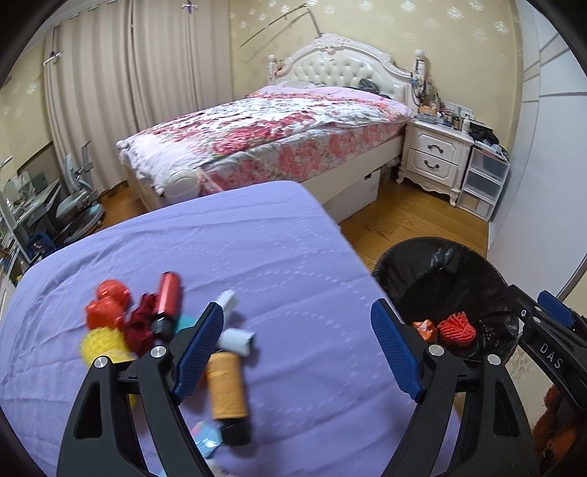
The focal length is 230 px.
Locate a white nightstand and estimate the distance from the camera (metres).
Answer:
(433, 153), 1.353 metres

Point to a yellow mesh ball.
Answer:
[104,345]

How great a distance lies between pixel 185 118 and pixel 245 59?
78.96 inches

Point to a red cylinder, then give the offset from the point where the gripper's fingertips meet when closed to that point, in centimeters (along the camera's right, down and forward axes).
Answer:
[168,293], offset (-12.4, 1.1, 5.9)

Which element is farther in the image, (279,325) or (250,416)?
(279,325)

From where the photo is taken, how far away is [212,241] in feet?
0.887

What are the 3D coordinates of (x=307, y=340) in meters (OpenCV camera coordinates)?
(0.009, 0.076, 0.171)

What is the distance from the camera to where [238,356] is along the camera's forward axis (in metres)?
0.161

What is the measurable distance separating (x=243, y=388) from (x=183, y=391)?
10.1cm

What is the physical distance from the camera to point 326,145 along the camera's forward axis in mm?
857

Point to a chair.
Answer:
[77,205]

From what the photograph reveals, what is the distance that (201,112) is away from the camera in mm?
1562

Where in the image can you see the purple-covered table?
(256, 250)

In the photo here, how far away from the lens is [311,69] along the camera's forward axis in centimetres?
190.3

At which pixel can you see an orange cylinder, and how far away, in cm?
[225, 385], 12.8 cm

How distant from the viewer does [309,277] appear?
0.722 ft

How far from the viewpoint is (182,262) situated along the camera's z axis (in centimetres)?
24.5

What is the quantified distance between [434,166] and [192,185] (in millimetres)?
1651

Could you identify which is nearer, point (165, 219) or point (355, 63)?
point (165, 219)

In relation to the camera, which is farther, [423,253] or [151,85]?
[151,85]

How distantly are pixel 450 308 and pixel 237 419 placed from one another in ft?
1.378

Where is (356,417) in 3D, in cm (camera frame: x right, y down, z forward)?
(4.2, 12.0, 12.0)

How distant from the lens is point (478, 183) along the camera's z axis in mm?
1247
